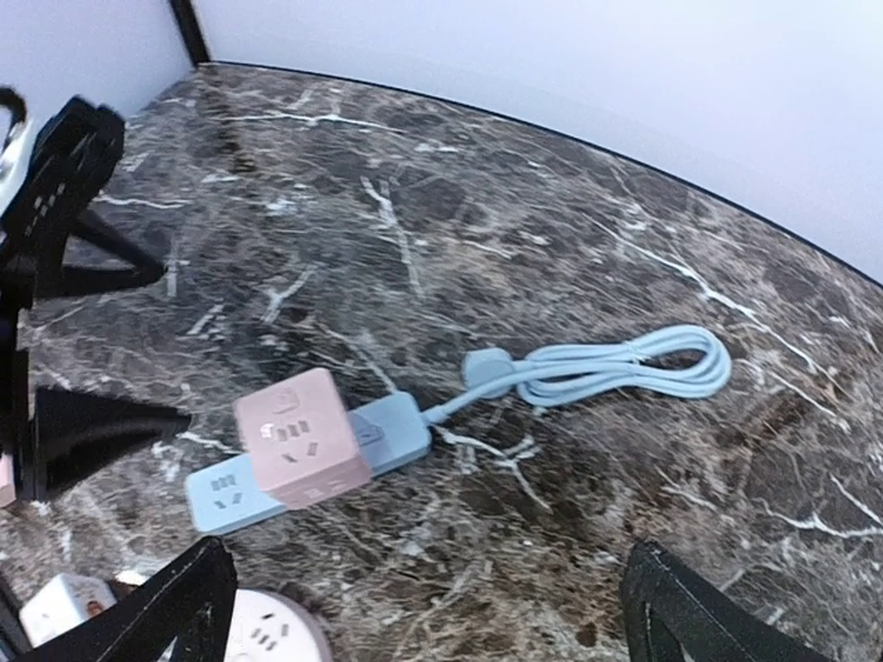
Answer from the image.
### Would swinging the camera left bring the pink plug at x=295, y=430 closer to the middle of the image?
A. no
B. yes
B. yes

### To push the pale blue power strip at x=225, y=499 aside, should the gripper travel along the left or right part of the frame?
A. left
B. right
A. left

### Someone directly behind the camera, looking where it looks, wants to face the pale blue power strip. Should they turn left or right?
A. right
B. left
B. left

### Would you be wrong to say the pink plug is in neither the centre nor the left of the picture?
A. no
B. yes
B. yes

